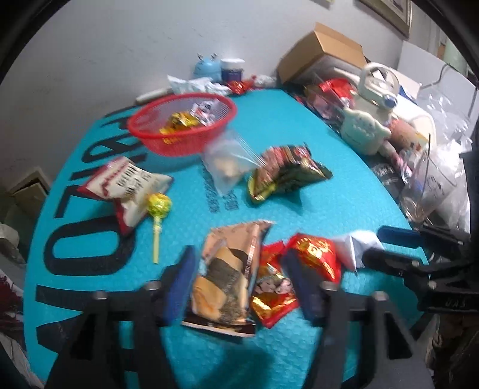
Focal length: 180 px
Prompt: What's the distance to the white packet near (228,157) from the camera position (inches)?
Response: Roughly 8.6 in.

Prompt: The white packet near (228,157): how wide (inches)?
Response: Around 2.4 in, I'd say.

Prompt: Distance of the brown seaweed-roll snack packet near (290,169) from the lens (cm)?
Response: That's 19.5 cm.

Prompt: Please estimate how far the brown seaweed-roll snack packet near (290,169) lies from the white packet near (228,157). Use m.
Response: Roughly 0.075 m.

